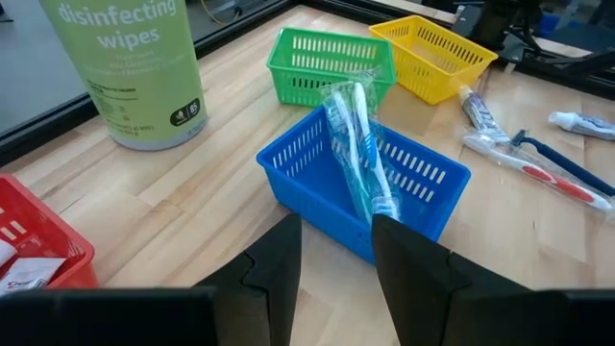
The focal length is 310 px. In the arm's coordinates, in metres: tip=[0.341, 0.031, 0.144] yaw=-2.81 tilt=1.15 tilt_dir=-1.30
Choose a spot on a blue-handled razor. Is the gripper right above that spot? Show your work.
Blue-handled razor: pixel (557, 159)
Going straight down, the gripper lands: below the image
Offset right in the image ≈ 0.300 m
Offset up in the image ≈ 0.212 m
Image right, in the arm's axes = (cos(yaw), sin(yaw)) = (cos(-2.81), sin(-2.81)) = (-0.946, -0.326)
Image up, in the arm's axes = (-sin(yaw), cos(yaw)) = (0.326, -0.946)
Move = offset right · image right + offset up · image up = 0.300 · (-0.946, -0.326) + 0.212 · (0.326, -0.946) = (-0.215, -0.298) m
Goal = tip + move = (0.341, 0.031) + (-0.215, -0.298) = (0.126, -0.267) m
Distance to move = √((-0.215)² + (-0.298)²) = 0.367 m
Lined up (within 0.02 m)? 0.367 ≥ 0.02, so no
